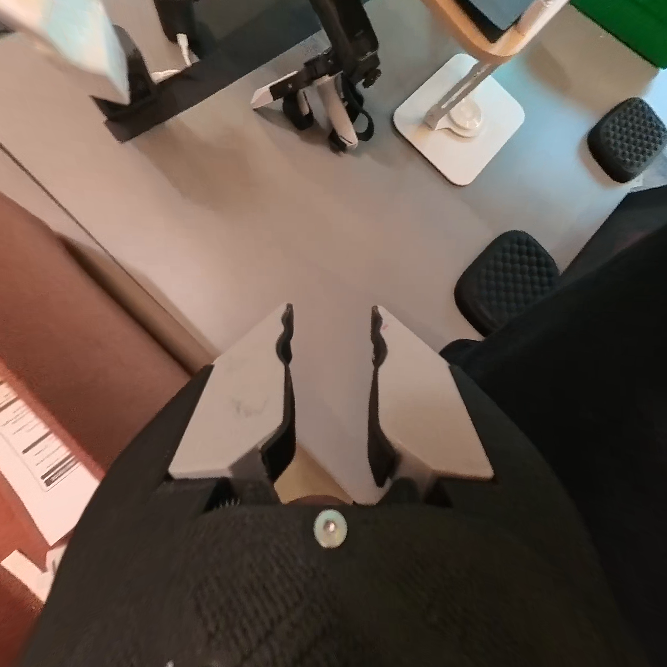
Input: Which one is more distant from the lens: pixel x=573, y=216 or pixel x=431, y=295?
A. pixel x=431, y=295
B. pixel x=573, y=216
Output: B.
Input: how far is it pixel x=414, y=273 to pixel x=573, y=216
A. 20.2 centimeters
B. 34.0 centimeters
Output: B.
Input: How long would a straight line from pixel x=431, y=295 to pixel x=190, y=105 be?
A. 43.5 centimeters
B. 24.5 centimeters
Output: A.
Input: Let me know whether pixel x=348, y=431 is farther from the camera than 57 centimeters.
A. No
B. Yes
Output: A.
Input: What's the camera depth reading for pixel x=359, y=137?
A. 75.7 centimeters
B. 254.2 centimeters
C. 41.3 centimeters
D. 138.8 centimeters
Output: C.
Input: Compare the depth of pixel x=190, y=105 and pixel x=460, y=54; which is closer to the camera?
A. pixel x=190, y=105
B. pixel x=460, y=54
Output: A.
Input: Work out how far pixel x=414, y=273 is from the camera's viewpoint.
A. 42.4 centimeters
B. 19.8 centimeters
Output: A.
